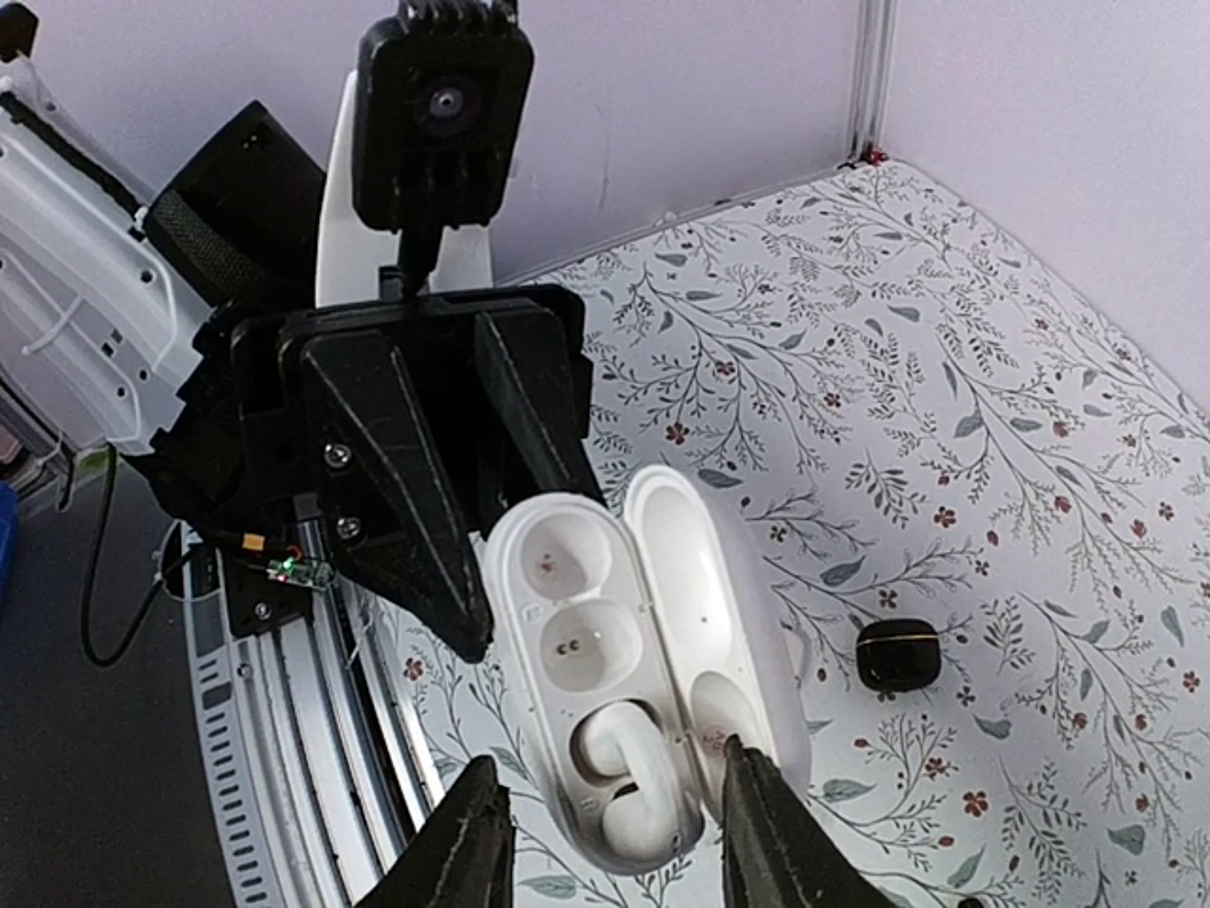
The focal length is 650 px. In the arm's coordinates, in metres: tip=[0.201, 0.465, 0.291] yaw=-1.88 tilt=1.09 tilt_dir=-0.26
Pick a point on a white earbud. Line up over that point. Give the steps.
White earbud: pixel (649, 823)
Going straight down, the gripper lands at: (616, 780)
Offset right in the image ≈ 0.005 m
Offset up in the image ≈ -0.007 m
Image right, in the arm's axes = (cos(yaw), sin(yaw)) = (cos(-1.88), sin(-1.88)) = (-0.304, -0.953)
Image up, in the arm's axes = (-sin(yaw), cos(yaw)) = (0.953, -0.304)
Move = offset right * image right + offset up * image up = 0.005 * (-0.304, -0.953) + (-0.007) * (0.953, -0.304) = (-0.008, -0.003) m
Goal = tip + move = (0.201, 0.465) + (-0.008, -0.003) = (0.193, 0.462) m
Length of the move = sqrt((-0.008)^2 + (-0.003)^2) = 0.009 m
Lined up to begin with (within 0.02 m)? 0.009 < 0.02, so yes
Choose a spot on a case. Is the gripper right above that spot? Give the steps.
Case: pixel (649, 606)
Going straight down, the gripper lands at: (616, 780)
Offset right in the image ≈ 0.007 m
Offset up in the image ≈ 0.027 m
Image right, in the arm's axes = (cos(yaw), sin(yaw)) = (cos(-1.88), sin(-1.88)) = (-0.304, -0.953)
Image up, in the arm's axes = (-sin(yaw), cos(yaw)) = (0.953, -0.304)
Move = offset right * image right + offset up * image up = 0.007 * (-0.304, -0.953) + 0.027 * (0.953, -0.304) = (0.024, -0.015) m
Goal = tip + move = (0.201, 0.465) + (0.024, -0.015) = (0.225, 0.450) m
Length of the move = sqrt(0.024^2 + (-0.015)^2) = 0.028 m
Lined up (within 0.02 m)? 0.028 >= 0.02, so no
